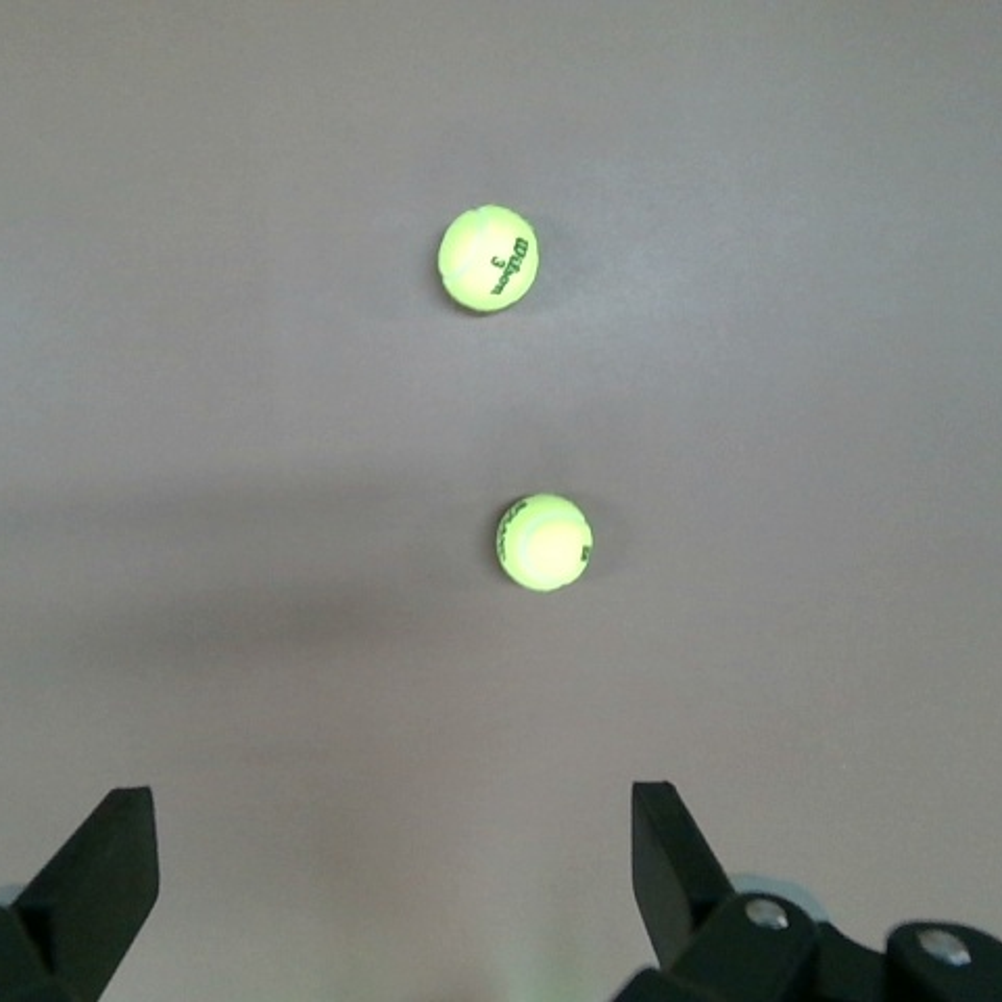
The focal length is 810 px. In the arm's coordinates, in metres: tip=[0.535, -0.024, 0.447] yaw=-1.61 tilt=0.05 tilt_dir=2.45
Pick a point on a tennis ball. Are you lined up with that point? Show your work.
Tennis ball: at (487, 255)
Spot straight below the gripper: (443, 492)
Gap right in the picture ~ 0.032 m
Gap up in the picture ~ 0.163 m
Picture right, in the arm's axes = (cos(yaw), sin(yaw)) = (cos(-1.61), sin(-1.61)) = (-0.039, -0.999)
Picture up, in the arm's axes = (-sin(yaw), cos(yaw)) = (0.999, -0.039)
Move = gap right * picture right + gap up * picture up = 0.032 * (-0.039, -0.999) + 0.163 * (0.999, -0.039) = (0.162, -0.038) m
Target = tip + move = (0.535, -0.024) + (0.162, -0.038) = (0.697, -0.062) m
Distance to move = sqrt(0.162**2 + (-0.038)**2) = 0.166 m
Lined up (within 0.02 m)? 0.166 >= 0.02, so no
